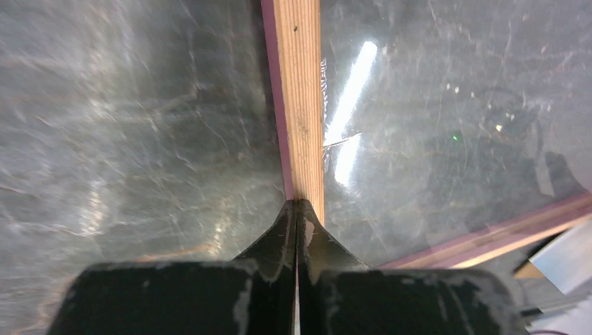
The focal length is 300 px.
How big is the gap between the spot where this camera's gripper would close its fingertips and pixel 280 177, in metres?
0.02

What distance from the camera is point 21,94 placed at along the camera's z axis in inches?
3.98

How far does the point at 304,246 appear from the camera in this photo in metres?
0.09

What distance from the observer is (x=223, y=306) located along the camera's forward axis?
0.03m

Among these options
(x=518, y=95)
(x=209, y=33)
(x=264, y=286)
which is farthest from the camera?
(x=518, y=95)

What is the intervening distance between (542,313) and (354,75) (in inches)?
27.90

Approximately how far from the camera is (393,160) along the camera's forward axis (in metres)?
0.18

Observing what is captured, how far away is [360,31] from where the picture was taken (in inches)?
4.97

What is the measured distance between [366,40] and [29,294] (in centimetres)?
20.6

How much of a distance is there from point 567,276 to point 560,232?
18.7cm

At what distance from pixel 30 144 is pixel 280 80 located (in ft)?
0.32

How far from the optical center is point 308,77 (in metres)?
0.12

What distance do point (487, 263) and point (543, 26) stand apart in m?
0.27

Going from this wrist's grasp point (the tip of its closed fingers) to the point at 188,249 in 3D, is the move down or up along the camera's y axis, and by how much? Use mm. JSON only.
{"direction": "down", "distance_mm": 27}

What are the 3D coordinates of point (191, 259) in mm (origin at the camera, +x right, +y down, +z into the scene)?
(-65, 54, 178)

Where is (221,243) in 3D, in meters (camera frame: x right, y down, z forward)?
(-0.046, 0.043, 0.176)

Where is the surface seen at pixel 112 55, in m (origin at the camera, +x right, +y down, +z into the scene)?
(-0.065, -0.039, 0.103)

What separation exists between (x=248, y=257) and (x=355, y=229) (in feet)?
0.47

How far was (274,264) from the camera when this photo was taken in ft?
0.24

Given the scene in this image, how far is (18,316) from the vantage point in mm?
159

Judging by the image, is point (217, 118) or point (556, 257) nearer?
point (217, 118)

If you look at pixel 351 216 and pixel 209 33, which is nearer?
pixel 209 33

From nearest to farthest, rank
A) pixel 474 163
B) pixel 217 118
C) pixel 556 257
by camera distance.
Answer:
1. pixel 217 118
2. pixel 474 163
3. pixel 556 257

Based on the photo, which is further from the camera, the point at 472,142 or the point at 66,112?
the point at 472,142

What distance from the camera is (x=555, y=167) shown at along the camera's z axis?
0.25 metres

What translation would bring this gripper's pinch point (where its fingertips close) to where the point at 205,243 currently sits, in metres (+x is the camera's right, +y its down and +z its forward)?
(-0.052, 0.024, 0.023)

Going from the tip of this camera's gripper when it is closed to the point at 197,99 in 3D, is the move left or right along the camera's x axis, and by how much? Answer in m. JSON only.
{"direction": "left", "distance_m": 0.040}
